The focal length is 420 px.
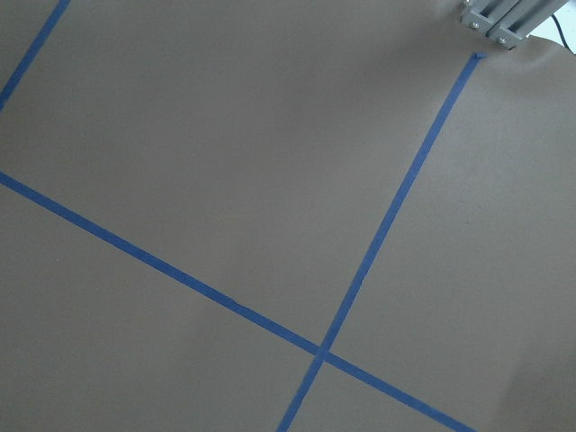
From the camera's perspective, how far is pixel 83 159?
1.358ft

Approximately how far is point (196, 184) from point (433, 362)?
11.63 inches

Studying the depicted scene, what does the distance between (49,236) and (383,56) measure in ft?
1.254

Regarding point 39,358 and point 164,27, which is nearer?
point 39,358

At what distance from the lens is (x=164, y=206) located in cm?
41.5

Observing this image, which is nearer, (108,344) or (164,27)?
(108,344)

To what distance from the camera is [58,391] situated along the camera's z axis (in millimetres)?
396

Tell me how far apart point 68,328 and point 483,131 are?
46.0cm

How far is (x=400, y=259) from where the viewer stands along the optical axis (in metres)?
0.423

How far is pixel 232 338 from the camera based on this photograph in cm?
40.8

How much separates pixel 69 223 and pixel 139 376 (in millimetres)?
163

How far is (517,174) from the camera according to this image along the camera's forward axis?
43.5cm

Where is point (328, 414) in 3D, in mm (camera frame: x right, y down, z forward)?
(39, 191, 408)

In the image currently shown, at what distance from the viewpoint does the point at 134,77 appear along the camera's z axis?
423 mm

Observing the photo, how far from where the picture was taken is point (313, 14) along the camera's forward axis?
43.6cm

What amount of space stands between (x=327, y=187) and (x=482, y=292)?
19.1 cm

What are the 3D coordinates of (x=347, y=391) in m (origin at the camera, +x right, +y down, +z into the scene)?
(0.058, 0.170, 0.410)

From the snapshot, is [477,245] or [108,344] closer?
[108,344]

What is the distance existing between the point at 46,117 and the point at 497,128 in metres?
0.460

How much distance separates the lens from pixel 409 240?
0.425 meters

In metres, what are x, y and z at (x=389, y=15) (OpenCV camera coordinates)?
(0.106, -0.213, 0.440)
